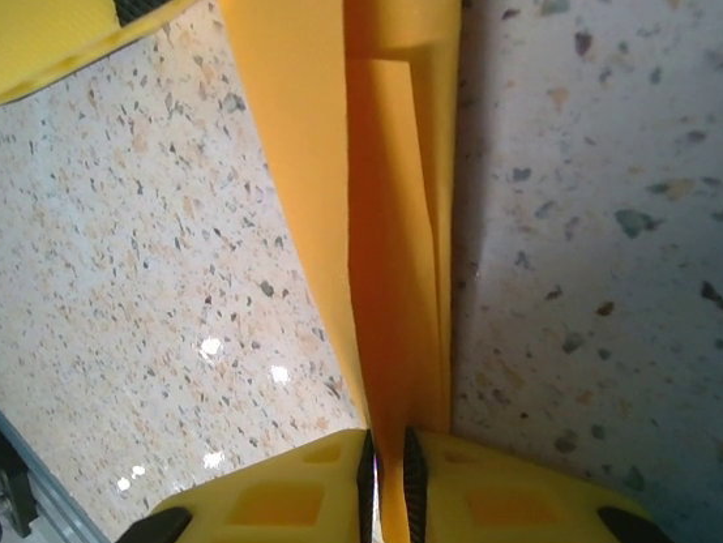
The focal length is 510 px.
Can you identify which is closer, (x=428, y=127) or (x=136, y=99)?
(x=428, y=127)

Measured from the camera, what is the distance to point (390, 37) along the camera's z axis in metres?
0.064

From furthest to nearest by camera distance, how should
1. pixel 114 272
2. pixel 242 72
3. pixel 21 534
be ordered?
pixel 21 534
pixel 114 272
pixel 242 72

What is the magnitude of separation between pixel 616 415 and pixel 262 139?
6.9cm

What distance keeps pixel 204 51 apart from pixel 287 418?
0.078 m

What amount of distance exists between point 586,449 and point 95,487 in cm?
23.1

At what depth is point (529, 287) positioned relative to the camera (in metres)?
0.069

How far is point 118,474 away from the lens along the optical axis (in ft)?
0.677

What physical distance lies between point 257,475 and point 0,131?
0.160 m

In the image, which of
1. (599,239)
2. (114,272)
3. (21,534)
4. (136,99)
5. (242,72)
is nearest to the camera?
(599,239)

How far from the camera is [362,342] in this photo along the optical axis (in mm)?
85

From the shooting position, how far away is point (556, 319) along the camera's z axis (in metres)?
0.068

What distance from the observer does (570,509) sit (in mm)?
61

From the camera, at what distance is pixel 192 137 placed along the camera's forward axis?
0.106m

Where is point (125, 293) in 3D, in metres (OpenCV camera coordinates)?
(-0.067, 0.006, 0.149)

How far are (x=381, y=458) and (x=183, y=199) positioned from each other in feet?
0.231

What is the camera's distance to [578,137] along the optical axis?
5.9cm

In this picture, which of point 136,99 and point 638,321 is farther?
point 136,99

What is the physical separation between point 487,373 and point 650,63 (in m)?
0.047

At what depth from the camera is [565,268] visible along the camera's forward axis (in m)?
0.065

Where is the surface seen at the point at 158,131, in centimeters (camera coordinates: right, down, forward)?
(-4.4, -3.1, 11.3)

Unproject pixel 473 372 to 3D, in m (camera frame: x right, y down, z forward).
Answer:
(0.018, 0.016, 0.080)

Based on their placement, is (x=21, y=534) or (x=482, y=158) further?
(x=21, y=534)
